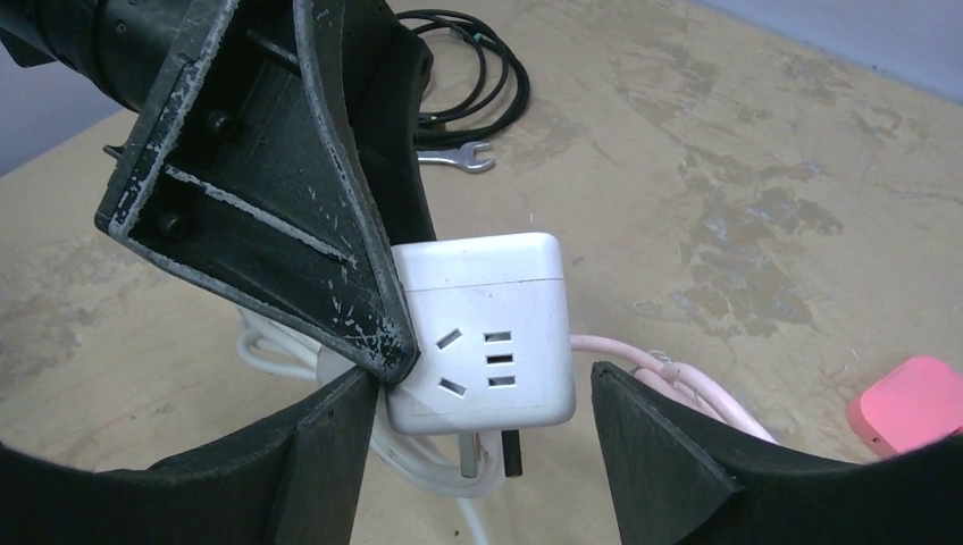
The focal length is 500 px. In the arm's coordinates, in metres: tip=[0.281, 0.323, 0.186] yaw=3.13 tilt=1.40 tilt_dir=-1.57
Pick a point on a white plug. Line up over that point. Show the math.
White plug: pixel (490, 380)
Where the gripper would land: (484, 366)
Gap right in the picture: about 0.002 m
Gap up in the picture: about -0.007 m
Picture right, in the arm's axes = (cos(yaw), sin(yaw)) = (cos(3.13), sin(3.13)) = (-1.000, 0.012)
Picture up, in the arm's axes = (-sin(yaw), cos(yaw)) = (-0.012, -1.000)
Move = gap right * picture right + gap up * picture up = 0.002 * (-1.000, 0.012) + (-0.007) * (-0.012, -1.000) = (-0.002, 0.007) m
Target = tip + move = (0.281, 0.323) + (-0.002, 0.007) = (0.279, 0.330) m
Distance to move = sqrt((-0.002)^2 + 0.007^2) = 0.007 m
Lined up before moving (within 0.02 m)? 0.007 < 0.02, so yes
